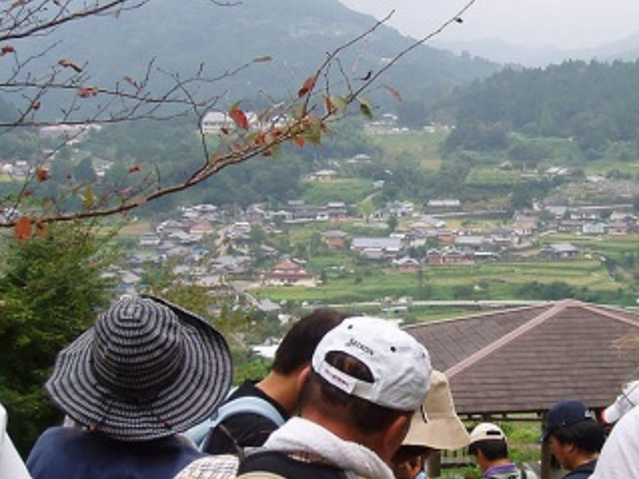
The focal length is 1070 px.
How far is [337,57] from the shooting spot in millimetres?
3977

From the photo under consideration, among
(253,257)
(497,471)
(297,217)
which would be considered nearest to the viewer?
(497,471)

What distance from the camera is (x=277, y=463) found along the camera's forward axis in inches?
78.4

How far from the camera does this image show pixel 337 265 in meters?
38.1

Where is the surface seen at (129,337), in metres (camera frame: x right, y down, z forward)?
(-0.44, 0.23, 2.58)

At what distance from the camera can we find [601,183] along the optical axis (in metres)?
48.6

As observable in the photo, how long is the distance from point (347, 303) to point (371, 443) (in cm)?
2918

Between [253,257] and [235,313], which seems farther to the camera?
[253,257]

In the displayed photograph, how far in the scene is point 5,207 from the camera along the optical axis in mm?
3908

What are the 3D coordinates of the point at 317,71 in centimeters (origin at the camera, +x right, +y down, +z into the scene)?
(-1, -58, 372)

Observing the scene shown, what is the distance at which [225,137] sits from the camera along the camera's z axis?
3.80 m

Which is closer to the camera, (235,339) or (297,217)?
(235,339)

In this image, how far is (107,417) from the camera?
2565 mm

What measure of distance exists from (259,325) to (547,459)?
454 cm

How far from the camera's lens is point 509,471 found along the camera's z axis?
5.63m

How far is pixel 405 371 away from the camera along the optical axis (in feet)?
6.80

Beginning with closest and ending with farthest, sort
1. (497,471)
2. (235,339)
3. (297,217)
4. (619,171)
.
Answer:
(497,471), (235,339), (297,217), (619,171)

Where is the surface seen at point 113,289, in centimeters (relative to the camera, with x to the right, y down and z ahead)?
(-175, 42, 948)

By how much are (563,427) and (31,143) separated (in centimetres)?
316

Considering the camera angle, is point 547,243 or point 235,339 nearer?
point 235,339

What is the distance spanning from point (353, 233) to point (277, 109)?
1513 inches

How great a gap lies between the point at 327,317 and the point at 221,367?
2.33 ft

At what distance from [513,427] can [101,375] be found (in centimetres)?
1820
